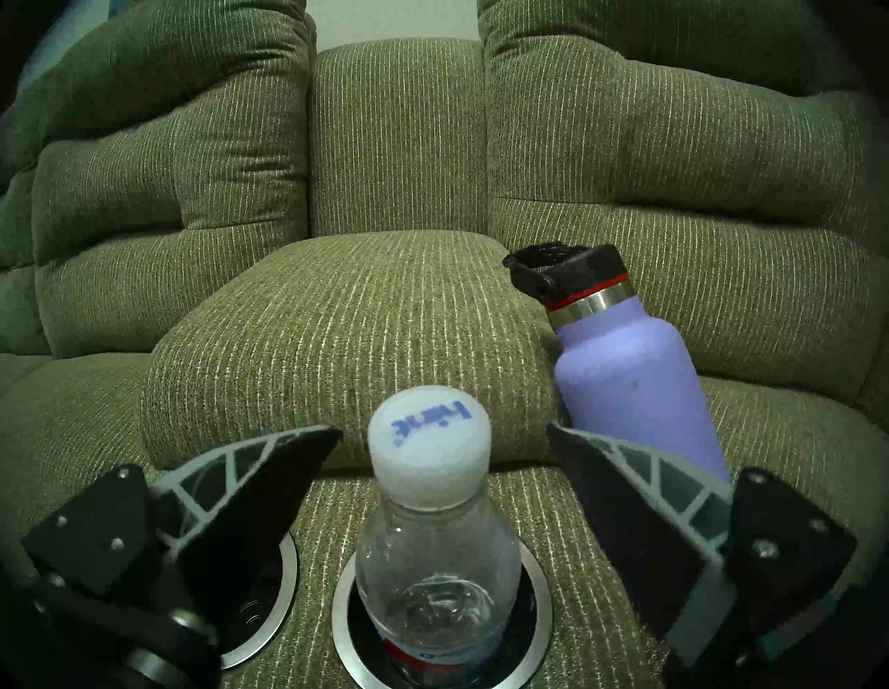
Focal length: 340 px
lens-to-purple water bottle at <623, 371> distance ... 158 mm.
